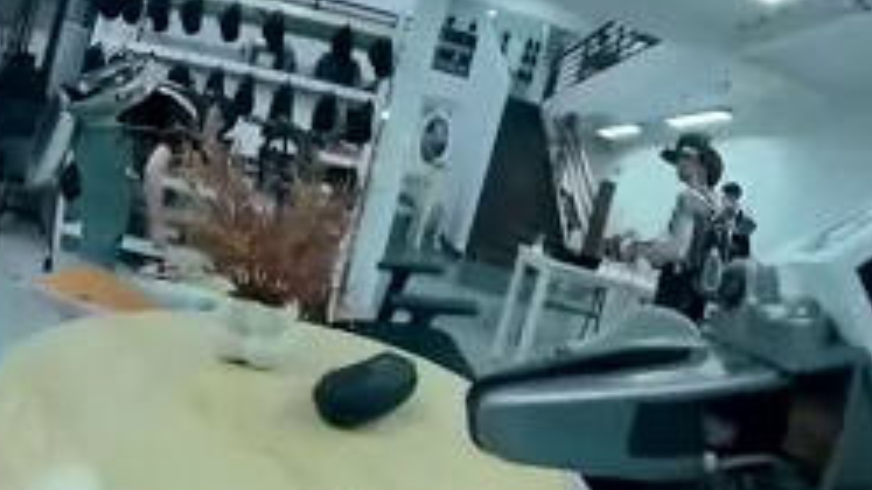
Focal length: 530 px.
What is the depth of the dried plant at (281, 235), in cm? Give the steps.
Physical size: about 16.9 cm
Edges: (192, 208), (336, 252)
Size in the image = sqrt((336 - 192)^2 + (252 - 208)^2) = 151 px
Distance from the camera = focal length * physical size / size in the image = 530 * 16.9 / 151 = 59.3 cm
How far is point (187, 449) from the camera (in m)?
0.407
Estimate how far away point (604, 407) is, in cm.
17.0
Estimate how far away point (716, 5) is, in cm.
350.3
